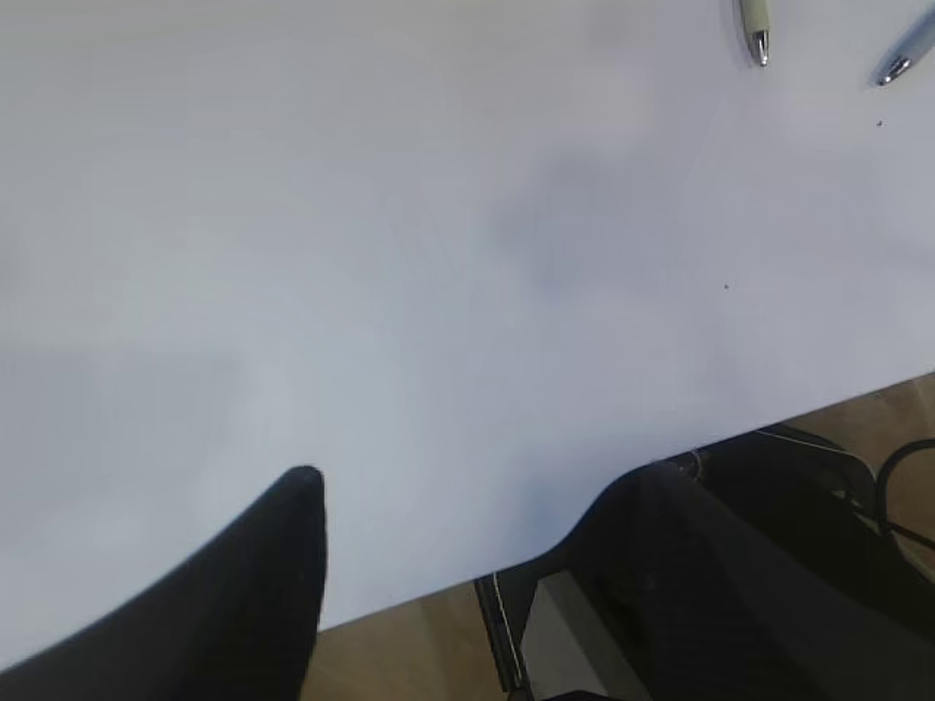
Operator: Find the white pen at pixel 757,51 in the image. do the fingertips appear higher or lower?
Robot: lower
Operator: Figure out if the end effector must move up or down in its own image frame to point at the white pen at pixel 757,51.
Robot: up
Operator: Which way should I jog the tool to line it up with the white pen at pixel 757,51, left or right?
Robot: right
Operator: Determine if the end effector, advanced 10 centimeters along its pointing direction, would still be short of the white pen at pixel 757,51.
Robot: yep
